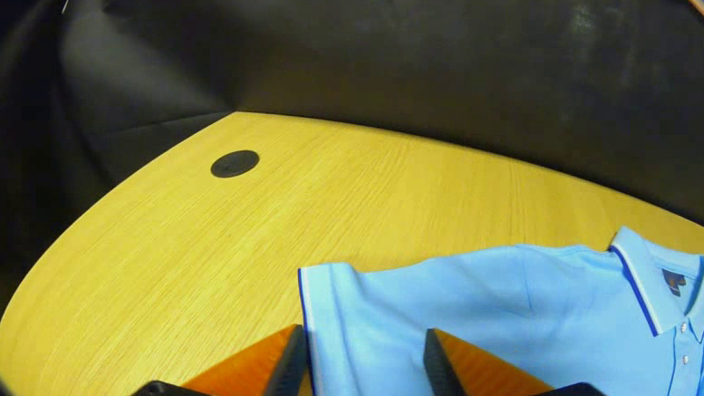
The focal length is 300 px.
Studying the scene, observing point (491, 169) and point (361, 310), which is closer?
point (361, 310)

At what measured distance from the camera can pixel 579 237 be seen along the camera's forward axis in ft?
0.574

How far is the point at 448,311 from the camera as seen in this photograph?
13.9 cm

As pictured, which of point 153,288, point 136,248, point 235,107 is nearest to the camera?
point 153,288

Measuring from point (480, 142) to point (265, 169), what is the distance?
218 mm

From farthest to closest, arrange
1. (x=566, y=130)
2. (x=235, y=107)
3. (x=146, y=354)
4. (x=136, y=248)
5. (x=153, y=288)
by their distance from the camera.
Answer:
(x=235, y=107)
(x=566, y=130)
(x=136, y=248)
(x=153, y=288)
(x=146, y=354)

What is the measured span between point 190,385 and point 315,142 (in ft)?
0.879

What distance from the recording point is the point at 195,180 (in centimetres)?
25.5

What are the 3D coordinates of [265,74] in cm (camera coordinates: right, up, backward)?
(-10.5, 16.8, -30.8)

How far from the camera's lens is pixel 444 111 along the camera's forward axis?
267 mm

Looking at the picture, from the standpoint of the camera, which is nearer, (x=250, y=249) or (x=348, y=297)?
(x=348, y=297)

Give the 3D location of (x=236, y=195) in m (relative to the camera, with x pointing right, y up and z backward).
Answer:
(-0.099, 0.004, -0.233)

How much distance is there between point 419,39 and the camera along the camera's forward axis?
22.0 cm

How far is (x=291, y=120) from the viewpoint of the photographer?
0.349 meters

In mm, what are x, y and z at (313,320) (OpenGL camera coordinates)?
(-21, -72, -137)

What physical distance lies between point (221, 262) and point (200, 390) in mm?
115

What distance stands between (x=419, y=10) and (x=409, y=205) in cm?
19.4

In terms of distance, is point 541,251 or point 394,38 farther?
point 394,38

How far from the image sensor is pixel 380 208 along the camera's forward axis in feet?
0.694

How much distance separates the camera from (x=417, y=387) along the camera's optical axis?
10.5cm

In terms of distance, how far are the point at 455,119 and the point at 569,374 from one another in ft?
0.871

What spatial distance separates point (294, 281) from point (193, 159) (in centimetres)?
21.8

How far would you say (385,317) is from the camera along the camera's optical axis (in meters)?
0.136
